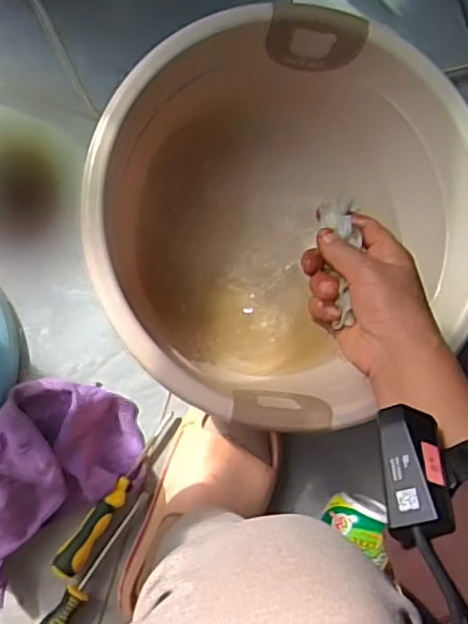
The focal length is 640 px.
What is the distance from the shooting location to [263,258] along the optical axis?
0.702m

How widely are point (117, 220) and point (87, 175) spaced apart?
0.267 feet

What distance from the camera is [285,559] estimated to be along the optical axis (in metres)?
0.248

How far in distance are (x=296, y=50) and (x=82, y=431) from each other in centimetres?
42.3

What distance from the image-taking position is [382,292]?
1.476ft

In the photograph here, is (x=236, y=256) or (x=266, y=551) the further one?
(x=236, y=256)

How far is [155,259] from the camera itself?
2.152 ft

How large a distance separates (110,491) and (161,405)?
104mm

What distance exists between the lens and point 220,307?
676 millimetres

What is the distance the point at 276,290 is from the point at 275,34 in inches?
9.71

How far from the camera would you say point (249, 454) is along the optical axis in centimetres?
64.9

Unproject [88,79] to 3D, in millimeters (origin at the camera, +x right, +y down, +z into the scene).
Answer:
(-155, -248, 691)

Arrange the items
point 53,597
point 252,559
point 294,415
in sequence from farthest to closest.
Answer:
point 53,597, point 294,415, point 252,559

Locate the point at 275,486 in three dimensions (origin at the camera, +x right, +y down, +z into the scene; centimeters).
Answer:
(4.5, 19.0, 68.6)

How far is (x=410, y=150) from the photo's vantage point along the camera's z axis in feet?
2.179

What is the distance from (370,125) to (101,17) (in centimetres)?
31.3

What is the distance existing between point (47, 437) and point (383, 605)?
0.448 metres

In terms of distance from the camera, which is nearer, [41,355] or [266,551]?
[266,551]

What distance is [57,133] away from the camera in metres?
0.679

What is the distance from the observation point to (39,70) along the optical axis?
0.682 meters

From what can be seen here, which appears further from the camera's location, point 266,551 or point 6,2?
point 6,2

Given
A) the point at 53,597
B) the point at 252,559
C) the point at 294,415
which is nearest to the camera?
the point at 252,559

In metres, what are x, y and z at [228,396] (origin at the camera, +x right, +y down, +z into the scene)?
(-0.005, 0.074, 0.557)
